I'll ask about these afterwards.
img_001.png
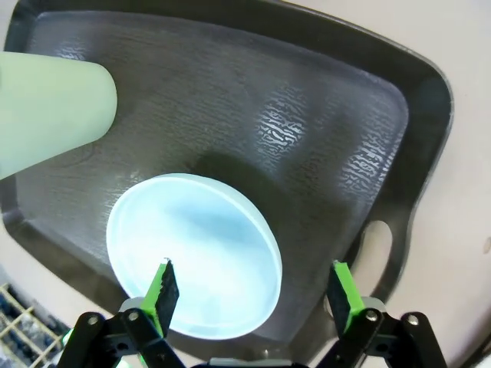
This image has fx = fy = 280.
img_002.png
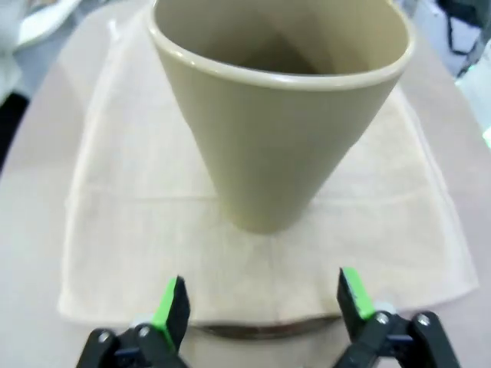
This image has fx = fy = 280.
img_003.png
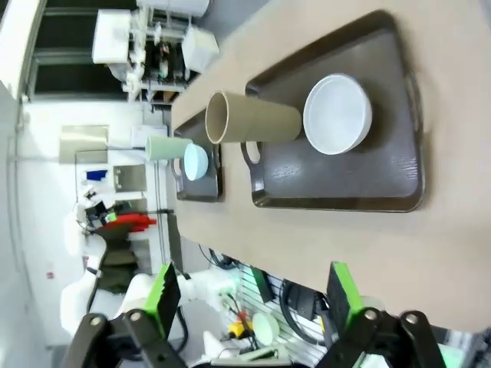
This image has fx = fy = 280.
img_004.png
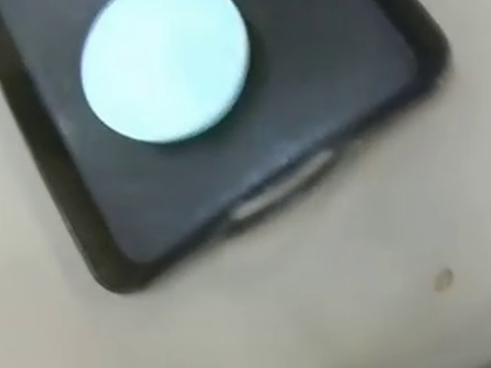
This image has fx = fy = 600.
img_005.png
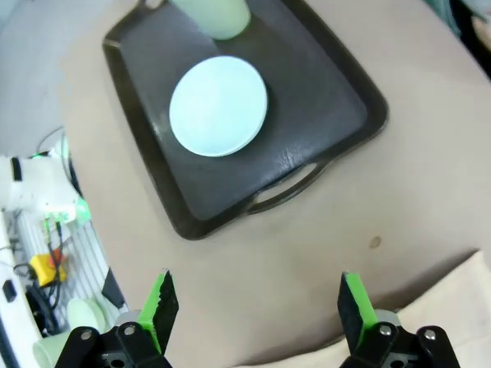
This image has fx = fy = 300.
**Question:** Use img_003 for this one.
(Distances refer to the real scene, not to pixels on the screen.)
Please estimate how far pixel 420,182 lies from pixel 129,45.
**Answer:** Roughly 3526 mm in a straight line.

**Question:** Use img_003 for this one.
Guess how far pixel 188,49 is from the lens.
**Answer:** About 2610 mm from the camera.

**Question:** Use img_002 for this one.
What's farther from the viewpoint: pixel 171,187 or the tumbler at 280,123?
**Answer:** Pixel 171,187 is the more distant one.

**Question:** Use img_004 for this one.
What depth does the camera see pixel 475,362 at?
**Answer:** It's about 352 mm away.

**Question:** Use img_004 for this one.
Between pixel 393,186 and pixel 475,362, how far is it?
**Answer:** It's about 127 mm.

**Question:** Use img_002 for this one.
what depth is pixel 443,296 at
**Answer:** Maybe 180 mm.

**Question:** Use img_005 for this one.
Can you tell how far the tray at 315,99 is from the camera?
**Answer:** It's about 334 mm away.

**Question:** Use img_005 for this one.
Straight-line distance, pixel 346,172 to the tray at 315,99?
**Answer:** I'd say 93 mm.

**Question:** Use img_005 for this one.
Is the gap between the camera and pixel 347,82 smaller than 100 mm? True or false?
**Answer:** false

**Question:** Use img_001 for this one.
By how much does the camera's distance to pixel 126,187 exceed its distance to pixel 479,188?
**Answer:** About 62 mm.

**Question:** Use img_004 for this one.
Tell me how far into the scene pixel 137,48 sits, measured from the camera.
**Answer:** About 393 mm.

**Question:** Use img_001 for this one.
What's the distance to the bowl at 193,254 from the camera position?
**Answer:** Around 155 mm.

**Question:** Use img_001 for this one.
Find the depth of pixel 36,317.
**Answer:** 2117 mm or so.

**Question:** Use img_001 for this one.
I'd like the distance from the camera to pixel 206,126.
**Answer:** 182 mm or so.

